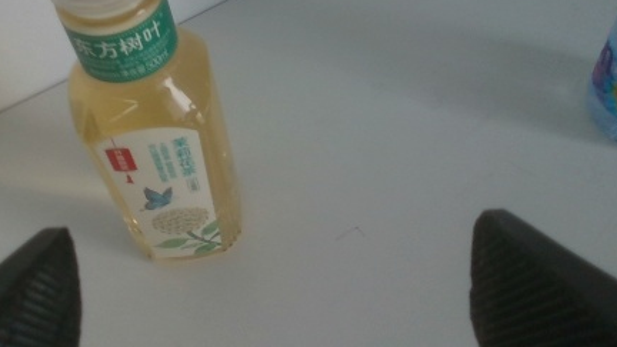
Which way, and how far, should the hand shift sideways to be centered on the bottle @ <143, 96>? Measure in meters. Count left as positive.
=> 0.049
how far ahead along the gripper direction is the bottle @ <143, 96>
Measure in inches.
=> 5.2
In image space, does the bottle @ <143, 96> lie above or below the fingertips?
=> above
